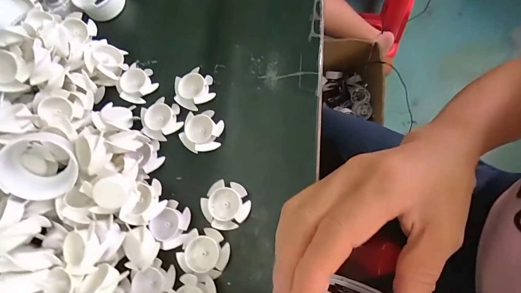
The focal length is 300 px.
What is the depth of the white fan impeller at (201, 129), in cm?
28.7
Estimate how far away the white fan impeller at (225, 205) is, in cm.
26.3
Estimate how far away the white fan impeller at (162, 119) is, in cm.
29.4
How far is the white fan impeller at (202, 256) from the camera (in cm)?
25.1
